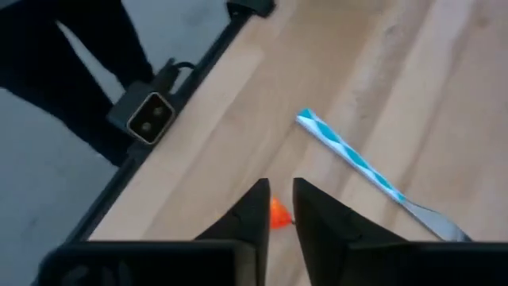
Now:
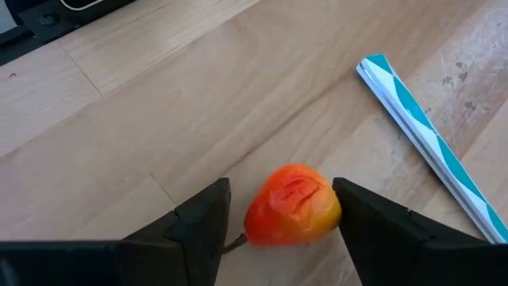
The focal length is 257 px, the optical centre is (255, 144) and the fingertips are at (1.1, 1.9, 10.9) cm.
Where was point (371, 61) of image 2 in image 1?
[300, 116]
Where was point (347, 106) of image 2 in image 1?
[297, 142]
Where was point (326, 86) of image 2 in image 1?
[284, 135]
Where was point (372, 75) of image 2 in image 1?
[303, 123]
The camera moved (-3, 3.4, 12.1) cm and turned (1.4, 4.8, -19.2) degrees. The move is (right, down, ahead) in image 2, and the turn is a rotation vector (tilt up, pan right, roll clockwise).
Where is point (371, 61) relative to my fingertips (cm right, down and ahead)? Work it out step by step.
Match in image 1: (300, 116)
Lens distortion: small
With the camera's turn undone = (300, 116) rotated by (-1.4, -4.8, 19.2) degrees = (284, 135)
Shift in x = 284 − 371 = -87 px
Pixels from centre = 284 − 255 = 29 px
Depth = (focal length × move right − pixels from centre × move ahead) ÷ shift = (257 × (-3) − 29 × 12.1) ÷ (-87) = (-771 − 350.9) ÷ (-87) = -1121.9 ÷ (-87) = 12.9 cm
Right of the camera = (x − centre x) × depth ÷ focal length = (371 − 255) × 12.9 ÷ 257 = 5.8 cm
Down from the camera = (y − centre y) × depth ÷ focal length = (61 − 144) × 12.9 ÷ 257 = -4.2 cm
From the fingertips = (right, down, depth) − fingertips = (5.8, -4.2, 12.9) − (1.1, 1.9, 10.9) = (4.7, -6.1, 2.0) cm
Between the fingers? no
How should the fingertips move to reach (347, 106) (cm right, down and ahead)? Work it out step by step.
Match in image 1: (297, 142)
Lens distortion: small
With the camera's turn undone = (297, 142) rotated by (-1.4, -4.8, 19.2) degrees = (273, 158)
Shift in x = 273 − 347 = -74 px
Pixels from centre = 273 − 255 = 18 px
Depth = (focal length × move right − pixels from centre × move ahead) ÷ shift = (257 × (-3) − 18 × 12.1) ÷ (-74) = (-771 − 217.8) ÷ (-74) = -988.8 ÷ (-74) = 13.4 cm
Right of the camera = (x − centre x) × depth ÷ focal length = (347 − 255) × 13.4 ÷ 257 = 4.8 cm
Down from the camera = (y − centre y) × depth ÷ focal length = (106 − 144) × 13.4 ÷ 257 = -2.0 cm
From the fingertips = (right, down, depth) − fingertips = (4.8, -2.0, 13.4) − (1.1, 1.9, 10.9) = (3.7, -3.9, 2.5) cm
Between the fingers? no
